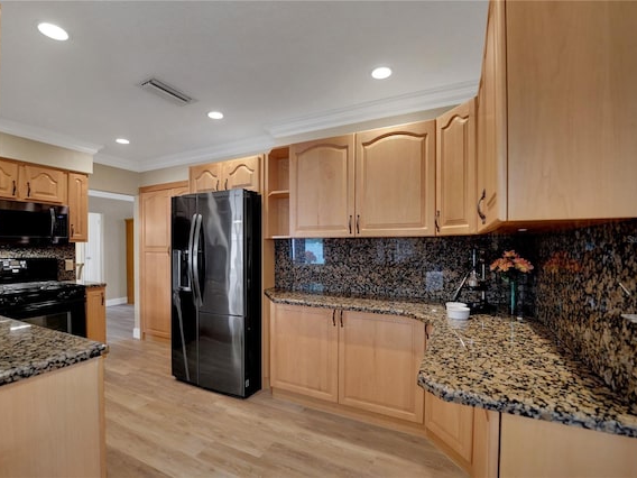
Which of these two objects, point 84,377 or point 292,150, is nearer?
point 84,377

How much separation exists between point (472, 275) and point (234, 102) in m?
2.34

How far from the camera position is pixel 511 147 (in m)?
0.88

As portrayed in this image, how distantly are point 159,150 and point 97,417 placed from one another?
139 inches

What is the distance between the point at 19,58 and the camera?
6.36ft

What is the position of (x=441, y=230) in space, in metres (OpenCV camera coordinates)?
(0.87, -0.06, 2.23)

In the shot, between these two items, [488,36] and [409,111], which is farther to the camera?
[409,111]

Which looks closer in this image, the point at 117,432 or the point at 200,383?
the point at 117,432

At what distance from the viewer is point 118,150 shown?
394 cm

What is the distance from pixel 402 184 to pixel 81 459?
2356 mm

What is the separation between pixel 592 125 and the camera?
32.4 inches

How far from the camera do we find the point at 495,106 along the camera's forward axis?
101cm

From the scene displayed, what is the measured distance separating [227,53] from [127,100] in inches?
47.9

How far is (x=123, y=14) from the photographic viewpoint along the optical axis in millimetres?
1586

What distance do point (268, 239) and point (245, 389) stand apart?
136 centimetres

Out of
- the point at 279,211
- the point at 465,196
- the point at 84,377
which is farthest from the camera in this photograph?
the point at 279,211

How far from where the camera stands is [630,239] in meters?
0.90

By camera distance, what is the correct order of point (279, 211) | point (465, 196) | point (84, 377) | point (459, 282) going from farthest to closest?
point (279, 211)
point (459, 282)
point (465, 196)
point (84, 377)

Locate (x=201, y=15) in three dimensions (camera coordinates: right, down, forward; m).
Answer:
(-0.63, -1.19, 1.61)

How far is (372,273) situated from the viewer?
2765 mm

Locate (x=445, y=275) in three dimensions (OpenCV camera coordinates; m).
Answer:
(1.02, 0.30, 2.52)

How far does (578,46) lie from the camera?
0.83 m

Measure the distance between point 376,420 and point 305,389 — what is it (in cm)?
60
